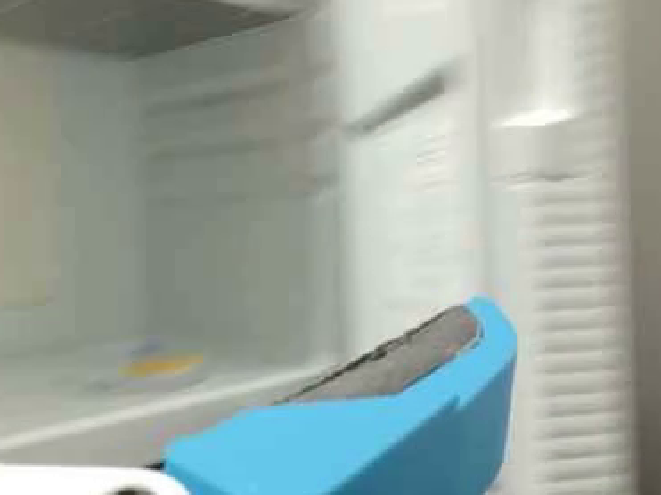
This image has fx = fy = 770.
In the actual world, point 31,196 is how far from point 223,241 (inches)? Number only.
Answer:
6
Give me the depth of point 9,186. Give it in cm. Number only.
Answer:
60
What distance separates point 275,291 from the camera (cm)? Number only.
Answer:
56
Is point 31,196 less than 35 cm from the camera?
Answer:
no
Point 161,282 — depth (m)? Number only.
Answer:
0.65
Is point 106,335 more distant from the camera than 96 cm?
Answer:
no
